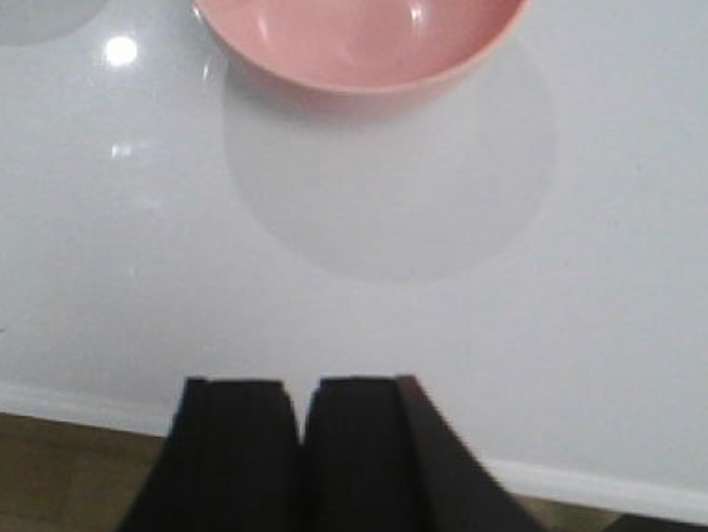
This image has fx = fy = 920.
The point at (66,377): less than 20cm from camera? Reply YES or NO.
NO

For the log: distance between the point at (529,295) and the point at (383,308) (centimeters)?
5.6cm

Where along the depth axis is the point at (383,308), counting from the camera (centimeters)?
35.1cm

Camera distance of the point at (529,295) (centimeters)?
35.8cm

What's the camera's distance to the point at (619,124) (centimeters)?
38.7cm

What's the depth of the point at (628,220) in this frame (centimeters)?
37.2cm

